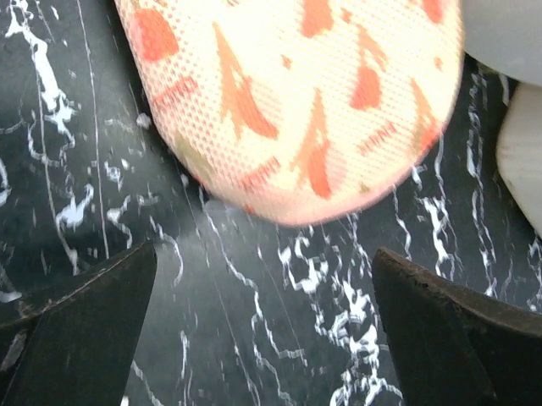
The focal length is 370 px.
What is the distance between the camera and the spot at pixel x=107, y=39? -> I'd say 6.5 inches.
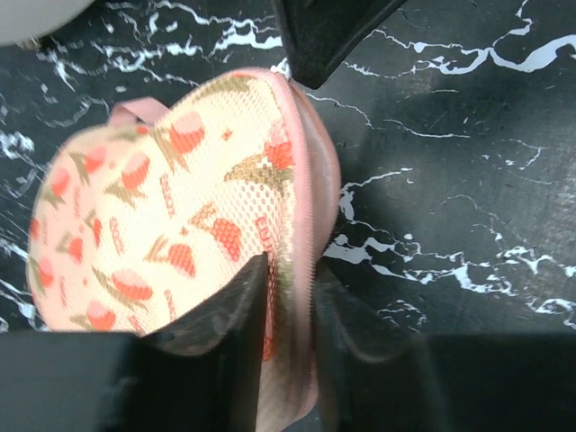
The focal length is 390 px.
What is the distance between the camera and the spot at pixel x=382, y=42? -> I'd say 10.2 inches.
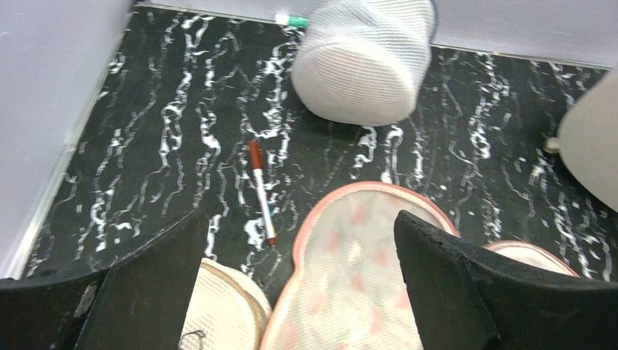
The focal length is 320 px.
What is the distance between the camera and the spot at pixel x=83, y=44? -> I'd say 17.8 inches.
